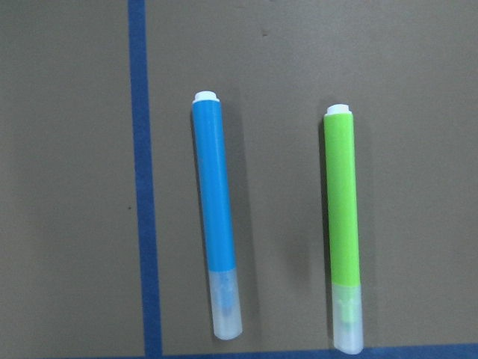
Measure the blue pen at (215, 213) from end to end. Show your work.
Actual size ≈ 13.4 cm
Endpoints: (204, 91), (228, 339)
Size in the image = √((228 - 204)² + (339 - 91)²) = 249 px
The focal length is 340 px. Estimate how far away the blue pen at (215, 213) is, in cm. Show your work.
Distance = focal length · actual size / size in the image = 340 · 13.4 / 249 = 18.3 cm
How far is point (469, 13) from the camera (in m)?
0.201
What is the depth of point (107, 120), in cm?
19.8
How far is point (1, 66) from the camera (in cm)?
20.0
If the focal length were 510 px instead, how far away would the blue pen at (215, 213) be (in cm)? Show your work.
Distance = focal length · actual size / size in the image = 510 · 13.4 / 249 = 27.4 cm
